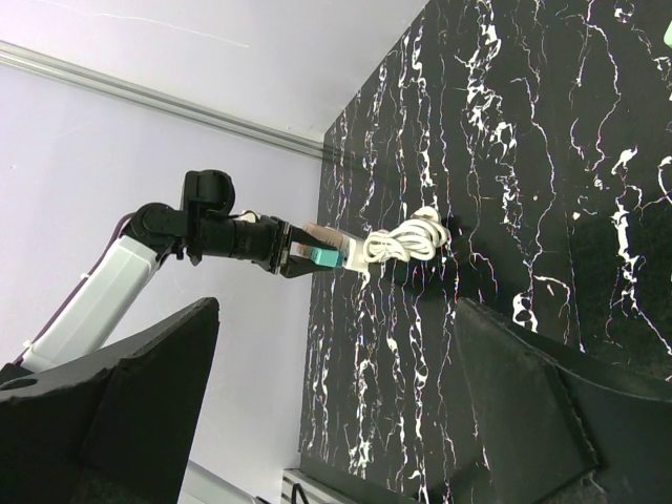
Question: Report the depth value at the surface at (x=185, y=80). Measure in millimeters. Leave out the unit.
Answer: 837

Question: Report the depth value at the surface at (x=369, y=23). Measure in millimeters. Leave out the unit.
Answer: 694

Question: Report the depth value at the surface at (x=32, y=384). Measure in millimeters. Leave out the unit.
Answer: 76

